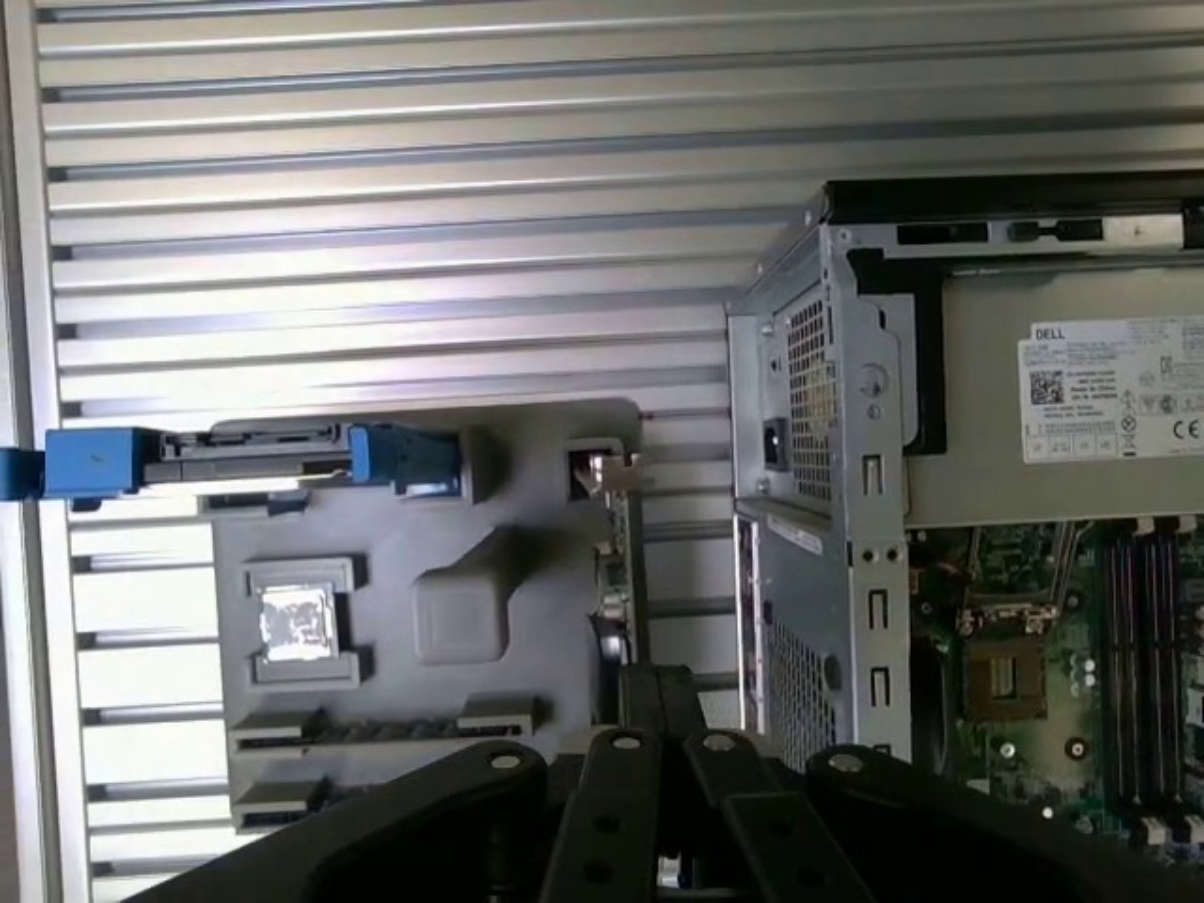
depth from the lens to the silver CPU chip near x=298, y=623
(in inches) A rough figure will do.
About 14 in
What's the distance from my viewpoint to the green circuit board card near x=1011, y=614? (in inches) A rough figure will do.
About 14 in
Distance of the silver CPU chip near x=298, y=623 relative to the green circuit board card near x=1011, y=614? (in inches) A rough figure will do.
About 14 in
